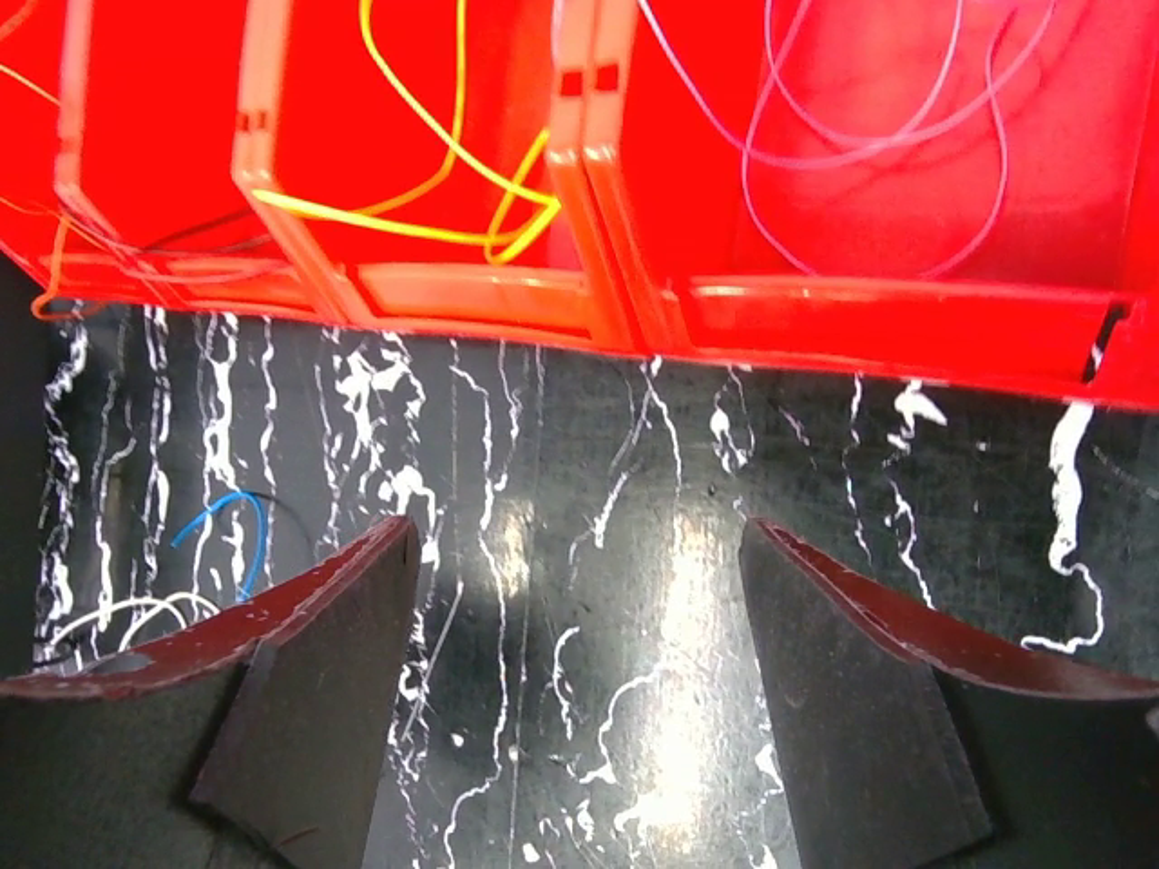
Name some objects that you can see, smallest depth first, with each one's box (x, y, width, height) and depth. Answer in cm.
red plastic bin: [585, 0, 574, 407]; 14.3 cm
red plastic bin: [234, 0, 402, 351]; 22.2 cm
red plastic bin: [54, 0, 263, 319]; 28.8 cm

